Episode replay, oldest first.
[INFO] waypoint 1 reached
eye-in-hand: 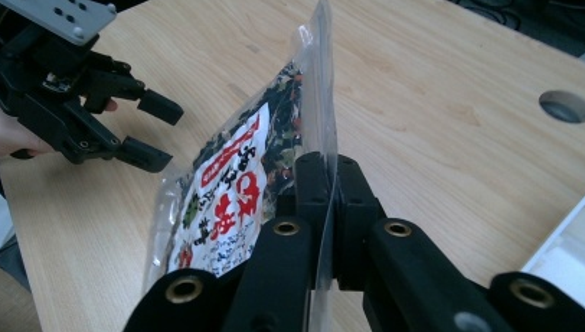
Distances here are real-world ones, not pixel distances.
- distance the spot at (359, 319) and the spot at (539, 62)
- About 14.4 inches
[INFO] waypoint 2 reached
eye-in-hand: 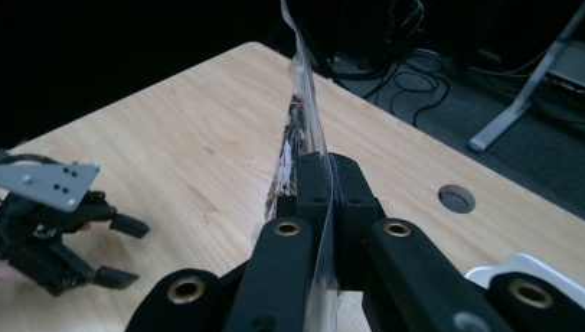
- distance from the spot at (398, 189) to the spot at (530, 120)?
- About 55.4 inches
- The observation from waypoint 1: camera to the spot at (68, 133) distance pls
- About 8.8 inches
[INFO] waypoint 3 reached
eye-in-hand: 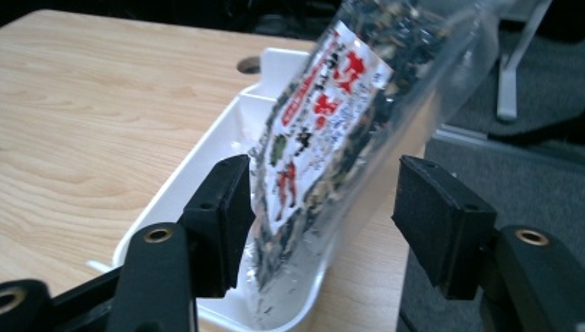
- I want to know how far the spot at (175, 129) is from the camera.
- About 14.8 inches
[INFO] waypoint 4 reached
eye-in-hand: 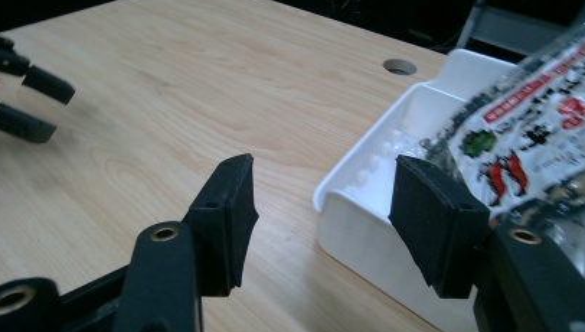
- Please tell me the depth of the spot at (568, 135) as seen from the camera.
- About 7.2 inches
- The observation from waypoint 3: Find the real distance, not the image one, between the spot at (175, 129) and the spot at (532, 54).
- About 72.0 inches
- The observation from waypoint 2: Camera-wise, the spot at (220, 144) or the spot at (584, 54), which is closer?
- The spot at (220, 144)
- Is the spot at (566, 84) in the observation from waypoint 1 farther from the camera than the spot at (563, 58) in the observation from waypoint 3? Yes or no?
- No
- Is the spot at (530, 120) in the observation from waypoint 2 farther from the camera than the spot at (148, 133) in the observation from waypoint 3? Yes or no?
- Yes
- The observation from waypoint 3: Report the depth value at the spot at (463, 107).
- About 51.1 inches
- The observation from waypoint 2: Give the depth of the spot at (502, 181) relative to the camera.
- About 17.5 inches
